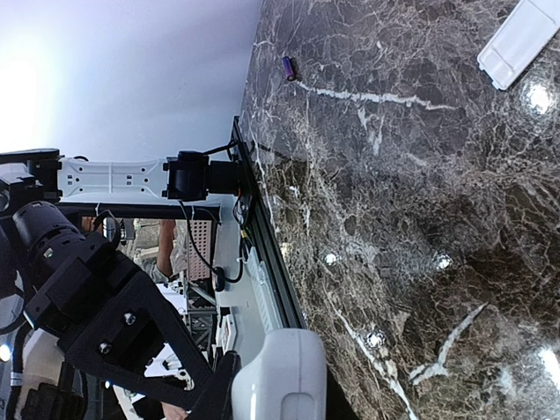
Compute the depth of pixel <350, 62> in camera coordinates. 22.5 cm
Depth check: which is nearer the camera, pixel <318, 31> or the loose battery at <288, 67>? pixel <318, 31>
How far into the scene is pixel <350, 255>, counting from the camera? 22.5 cm
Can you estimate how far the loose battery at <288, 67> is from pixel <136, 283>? 30.5 cm
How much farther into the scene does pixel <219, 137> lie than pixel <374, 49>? 52.6 cm
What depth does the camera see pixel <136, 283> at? 14.5 cm
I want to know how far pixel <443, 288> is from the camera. 13.8 cm
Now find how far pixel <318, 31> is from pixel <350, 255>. 23.1 cm
